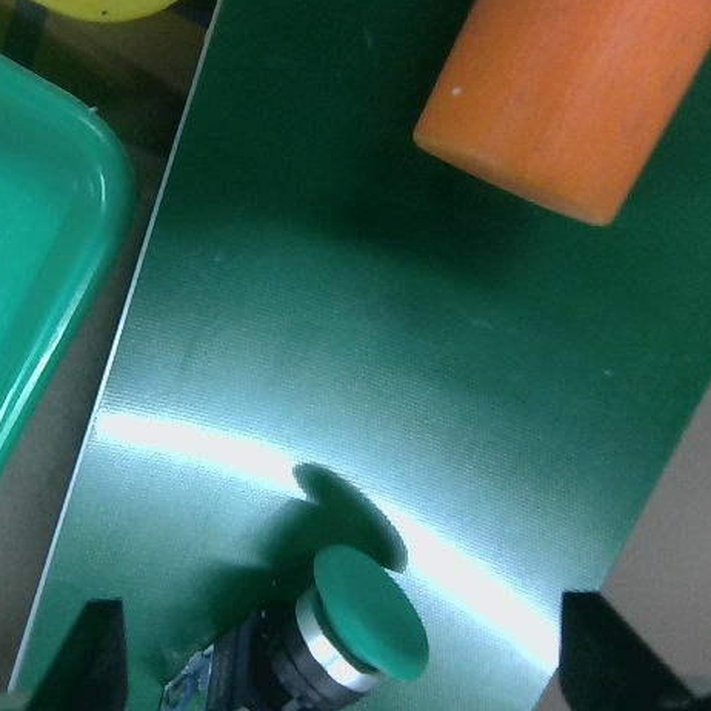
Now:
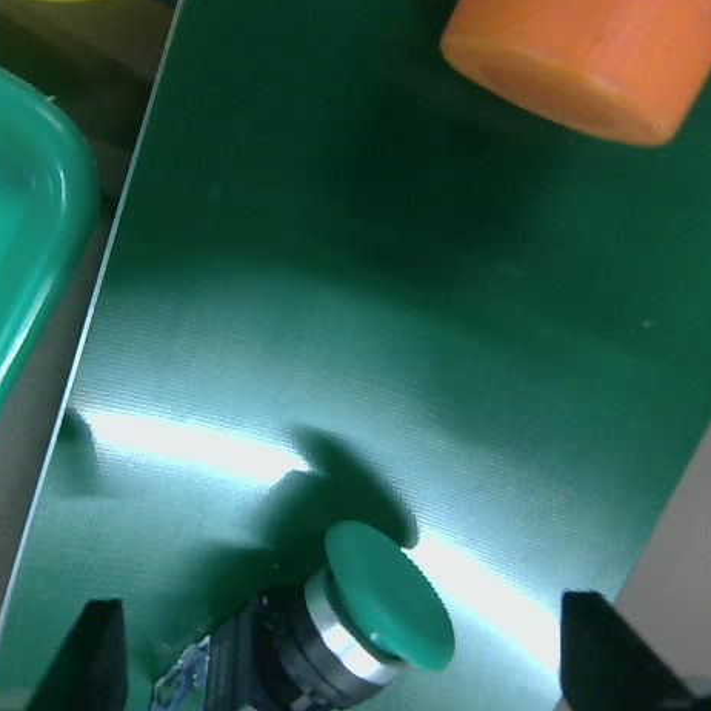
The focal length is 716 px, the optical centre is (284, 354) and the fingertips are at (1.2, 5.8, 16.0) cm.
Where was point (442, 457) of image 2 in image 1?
[426, 485]
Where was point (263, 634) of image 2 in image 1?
[259, 644]
